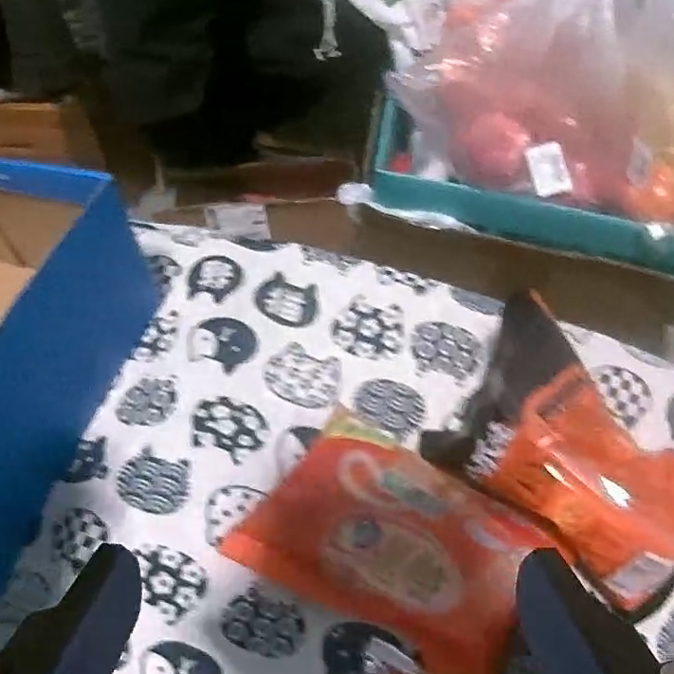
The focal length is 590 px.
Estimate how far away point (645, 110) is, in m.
0.37
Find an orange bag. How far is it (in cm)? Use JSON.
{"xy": [366, 529], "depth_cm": 26.6}
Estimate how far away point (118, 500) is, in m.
0.29
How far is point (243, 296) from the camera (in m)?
0.34
